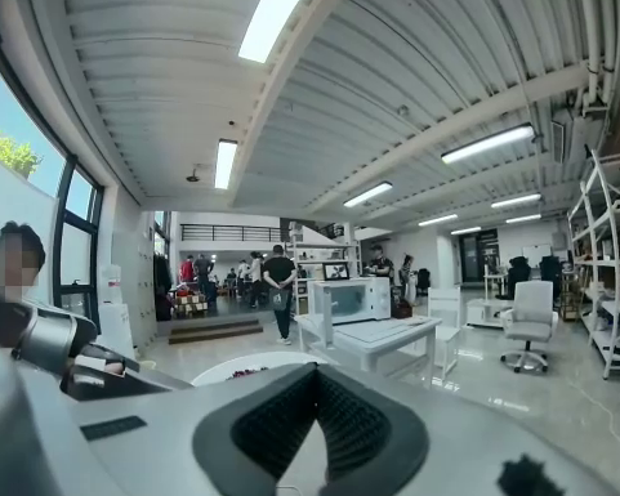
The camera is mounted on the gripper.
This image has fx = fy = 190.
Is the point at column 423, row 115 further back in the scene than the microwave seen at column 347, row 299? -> Yes.
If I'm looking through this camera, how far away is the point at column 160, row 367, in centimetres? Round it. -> 180 centimetres.
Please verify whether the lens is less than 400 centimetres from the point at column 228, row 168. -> Yes.
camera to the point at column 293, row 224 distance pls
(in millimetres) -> 4658 millimetres.
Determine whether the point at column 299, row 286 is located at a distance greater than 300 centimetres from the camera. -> Yes.
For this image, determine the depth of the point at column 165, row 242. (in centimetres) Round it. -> 482 centimetres.
